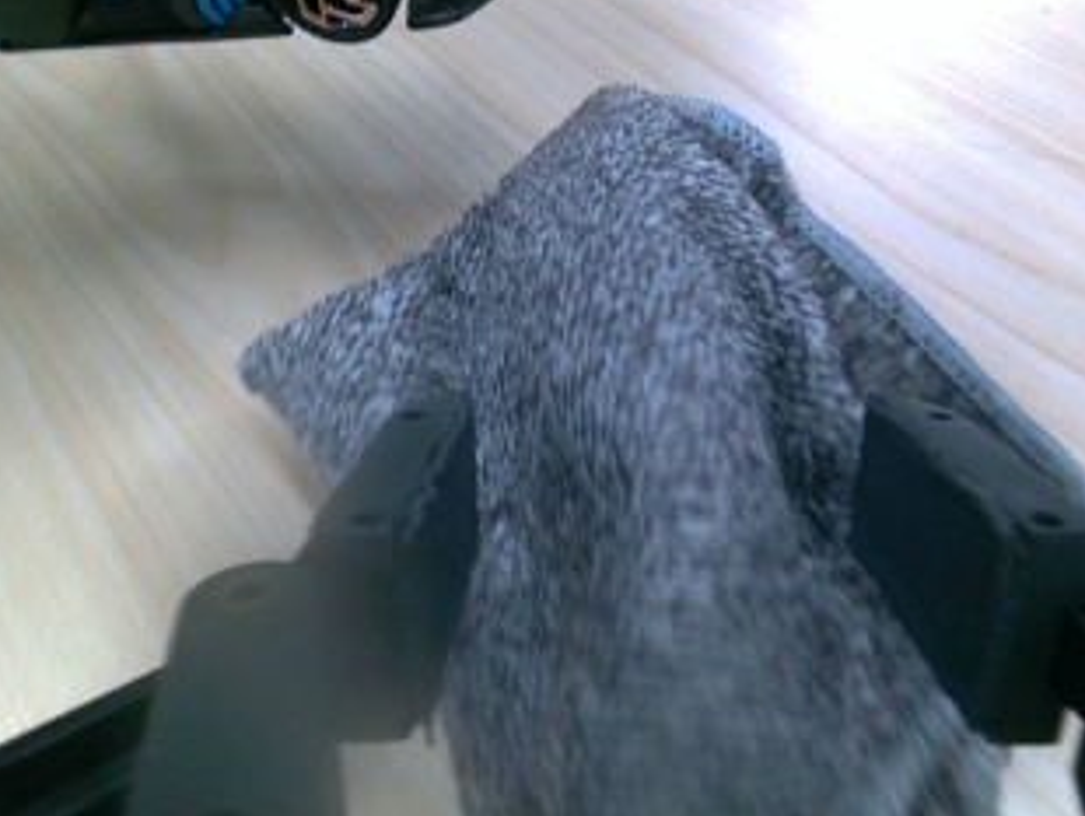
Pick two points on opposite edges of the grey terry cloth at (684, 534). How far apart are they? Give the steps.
True size ≈ 10.5 cm
Opposite edges: (442, 711), (951, 340)
Apparent size = √((951 - 442)² + (711 - 340)²) = 630 px
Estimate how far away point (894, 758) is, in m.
0.092
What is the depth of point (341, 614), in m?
0.067
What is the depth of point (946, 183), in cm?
18.0
